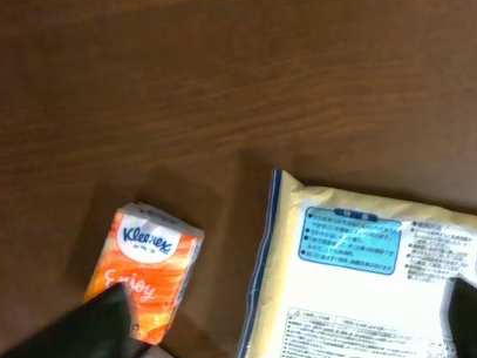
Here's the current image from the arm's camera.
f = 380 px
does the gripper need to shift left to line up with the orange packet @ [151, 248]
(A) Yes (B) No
(A) Yes
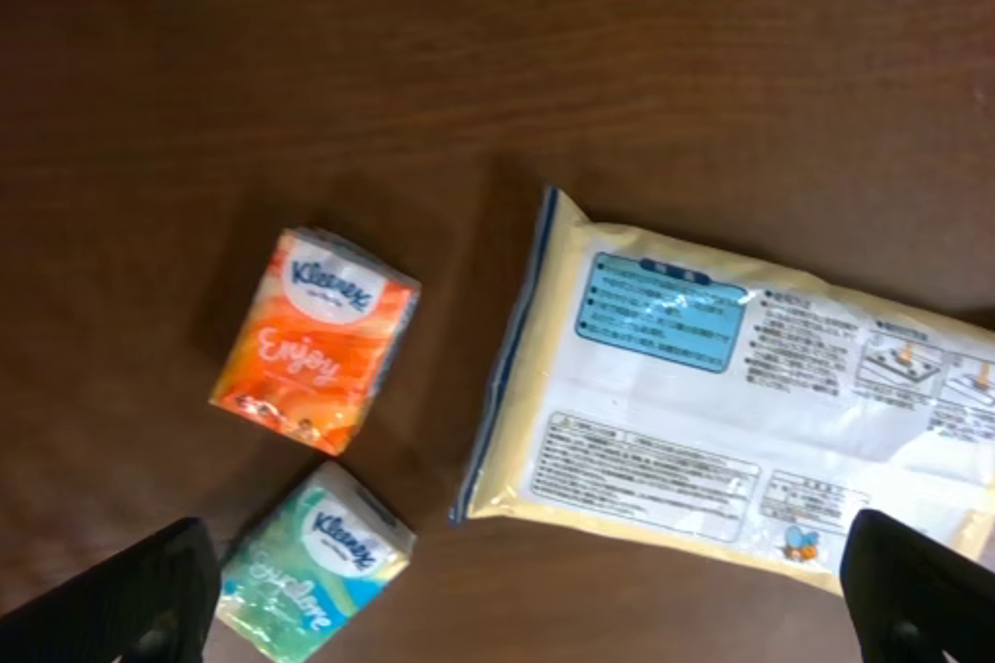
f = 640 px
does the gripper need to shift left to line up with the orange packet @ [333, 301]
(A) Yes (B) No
(A) Yes
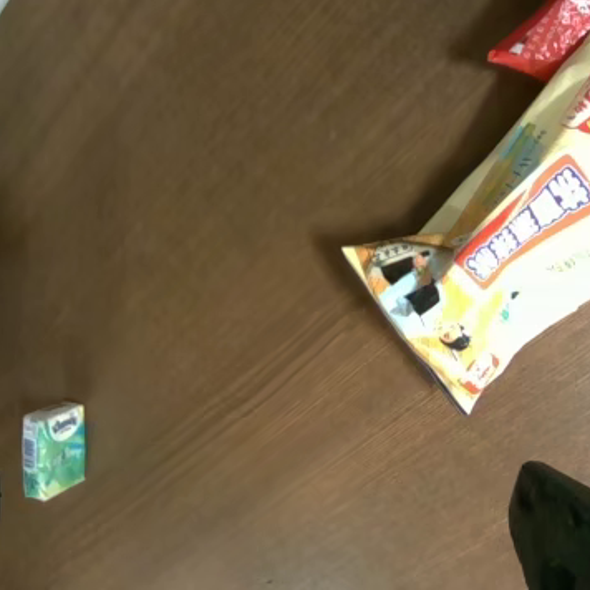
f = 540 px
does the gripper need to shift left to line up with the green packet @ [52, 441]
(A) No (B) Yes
(B) Yes
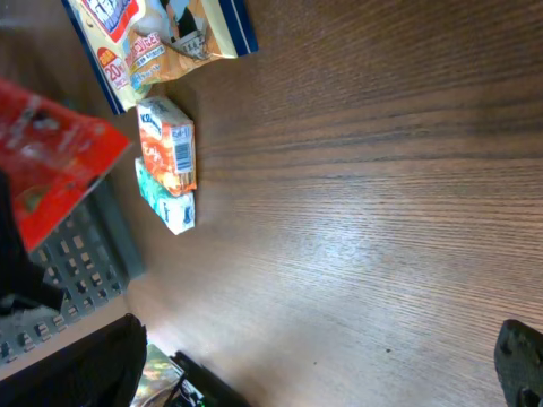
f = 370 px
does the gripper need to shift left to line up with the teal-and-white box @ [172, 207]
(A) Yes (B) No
(A) Yes
